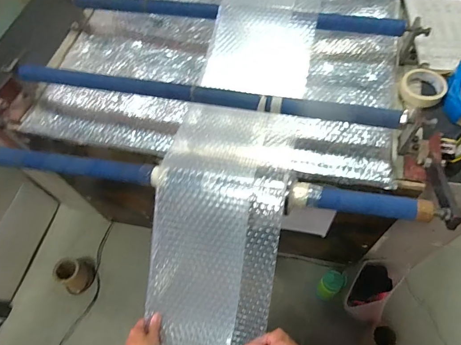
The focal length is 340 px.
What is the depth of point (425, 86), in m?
0.740
